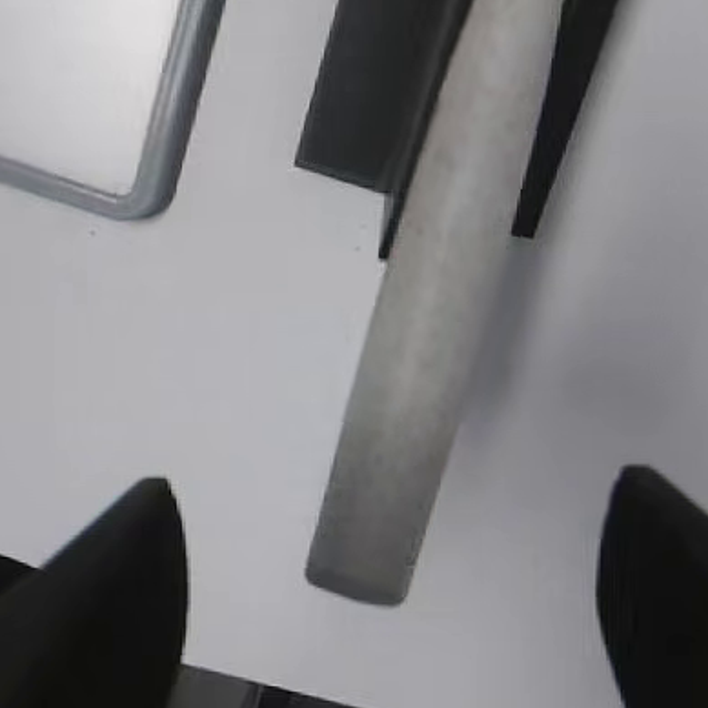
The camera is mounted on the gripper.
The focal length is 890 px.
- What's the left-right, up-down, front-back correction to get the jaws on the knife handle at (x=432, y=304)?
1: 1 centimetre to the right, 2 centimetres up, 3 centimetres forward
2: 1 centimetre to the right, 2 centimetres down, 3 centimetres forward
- 1
